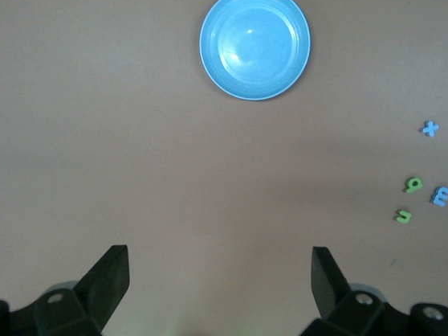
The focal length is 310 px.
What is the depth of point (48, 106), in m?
0.62
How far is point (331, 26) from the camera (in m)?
0.57
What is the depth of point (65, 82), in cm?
60.9
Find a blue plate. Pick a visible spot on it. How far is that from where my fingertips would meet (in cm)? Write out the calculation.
Where the fingertips would meet: at (219, 264), depth ≈ 16.4 cm
Blue plate: at (255, 34), depth ≈ 57.7 cm
Forward = object depth − fingertip depth = 57.7 − 16.4 = 41.3 cm
Right of the fingertips ≈ 4.1 cm
Down from the fingertips ≈ -27.1 cm
Distance = √(forward² + right² + down²) = √(41.3² + 4.1² + (-27.1)²) = 49.6 cm
